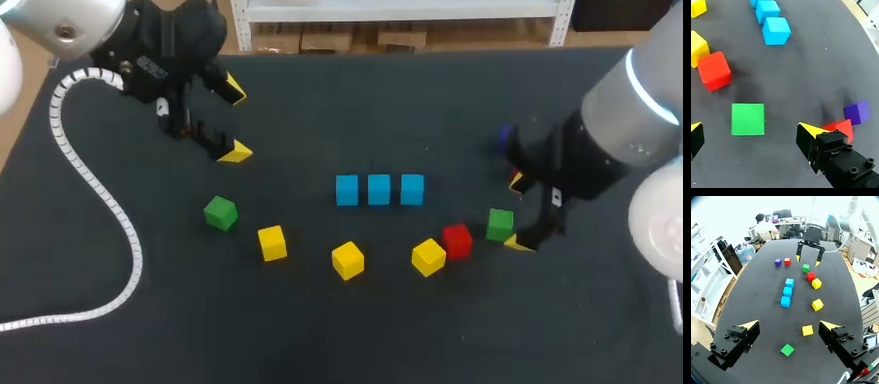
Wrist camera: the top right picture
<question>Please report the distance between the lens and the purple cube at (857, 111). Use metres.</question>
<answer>Around 0.163 metres.</answer>
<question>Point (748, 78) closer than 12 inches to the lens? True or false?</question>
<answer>True</answer>
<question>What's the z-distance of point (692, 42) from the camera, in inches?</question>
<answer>That's 4.3 inches.</answer>
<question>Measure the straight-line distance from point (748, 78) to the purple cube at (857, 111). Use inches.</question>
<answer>I'd say 6.1 inches.</answer>
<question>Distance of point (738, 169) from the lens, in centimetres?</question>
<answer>11.8 centimetres.</answer>
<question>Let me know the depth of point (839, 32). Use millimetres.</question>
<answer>237 millimetres from the camera.</answer>
